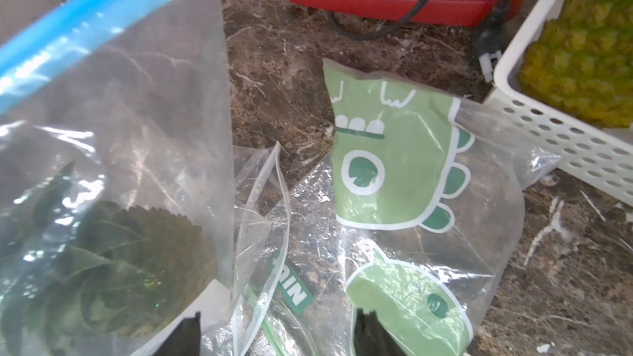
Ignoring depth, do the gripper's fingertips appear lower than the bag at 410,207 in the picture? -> yes
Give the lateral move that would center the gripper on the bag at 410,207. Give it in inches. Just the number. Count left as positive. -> -5
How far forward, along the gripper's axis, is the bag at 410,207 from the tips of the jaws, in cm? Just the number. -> 14
